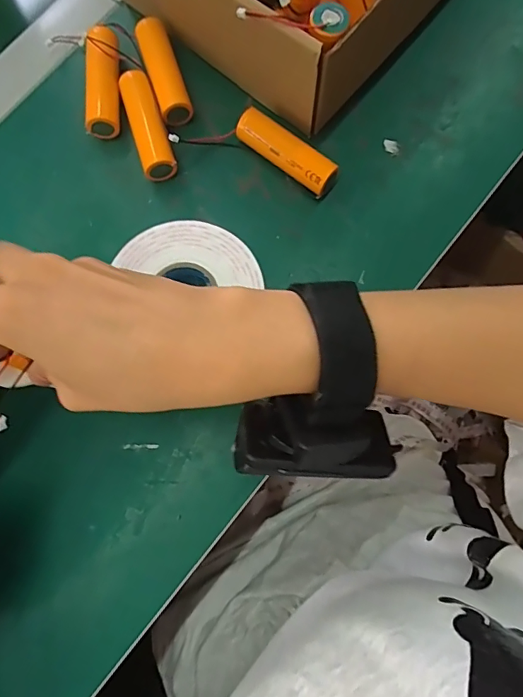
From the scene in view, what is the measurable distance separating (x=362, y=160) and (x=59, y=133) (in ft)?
0.701

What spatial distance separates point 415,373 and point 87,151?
275 millimetres

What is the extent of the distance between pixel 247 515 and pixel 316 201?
0.973ft

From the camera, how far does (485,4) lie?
343 mm

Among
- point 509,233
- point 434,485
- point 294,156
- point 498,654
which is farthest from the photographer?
point 509,233

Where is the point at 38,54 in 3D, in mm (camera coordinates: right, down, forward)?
(-164, -216, 342)

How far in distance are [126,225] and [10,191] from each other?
86 mm

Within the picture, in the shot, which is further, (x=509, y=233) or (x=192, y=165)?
(x=509, y=233)

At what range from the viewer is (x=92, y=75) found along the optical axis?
0.316m

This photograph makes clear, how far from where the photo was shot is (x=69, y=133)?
0.328m

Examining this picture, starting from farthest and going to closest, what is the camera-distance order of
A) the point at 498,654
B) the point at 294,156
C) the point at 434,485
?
1. the point at 434,485
2. the point at 294,156
3. the point at 498,654

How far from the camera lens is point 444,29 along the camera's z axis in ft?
1.117

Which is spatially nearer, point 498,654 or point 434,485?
point 498,654

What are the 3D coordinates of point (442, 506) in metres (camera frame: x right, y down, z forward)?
(0.163, 0.142, 0.419)

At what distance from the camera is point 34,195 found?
323 mm

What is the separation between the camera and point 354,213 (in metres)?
0.313

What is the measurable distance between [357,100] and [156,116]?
0.457ft

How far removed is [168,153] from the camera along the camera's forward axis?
1.009ft

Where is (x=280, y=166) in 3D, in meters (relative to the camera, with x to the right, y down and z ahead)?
(0.012, -0.120, 0.307)

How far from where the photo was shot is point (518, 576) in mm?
202

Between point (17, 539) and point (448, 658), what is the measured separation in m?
0.240

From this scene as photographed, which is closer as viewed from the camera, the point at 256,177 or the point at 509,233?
the point at 256,177

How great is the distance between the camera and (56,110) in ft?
1.087
